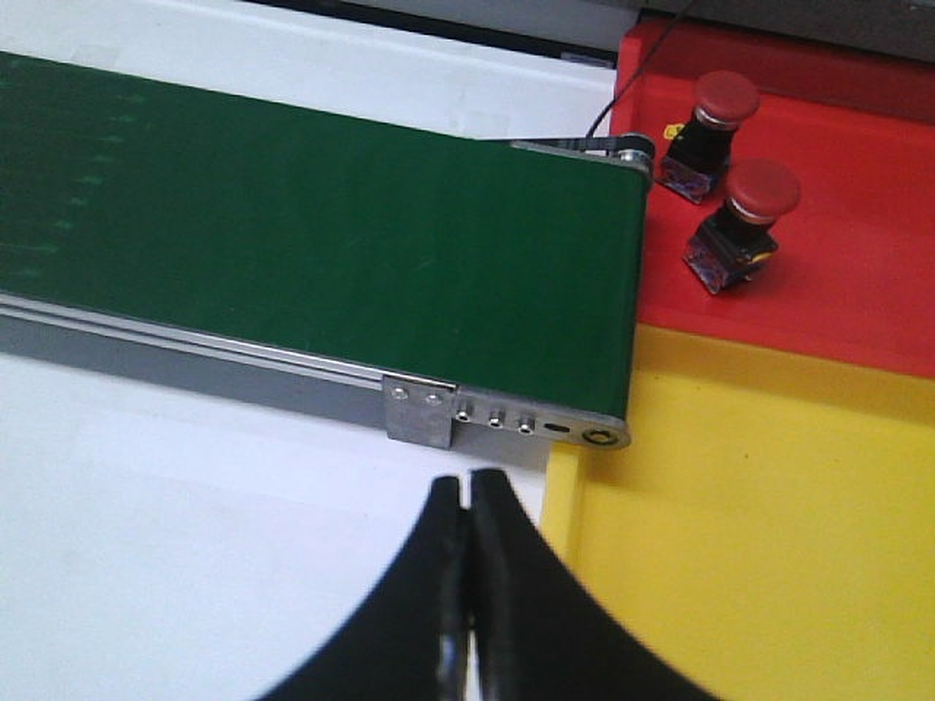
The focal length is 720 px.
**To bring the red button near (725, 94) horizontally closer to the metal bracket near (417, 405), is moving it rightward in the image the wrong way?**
yes

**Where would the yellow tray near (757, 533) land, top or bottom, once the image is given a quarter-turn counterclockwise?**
top

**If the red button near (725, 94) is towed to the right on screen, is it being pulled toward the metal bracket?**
no

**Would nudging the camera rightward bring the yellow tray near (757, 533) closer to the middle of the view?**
yes

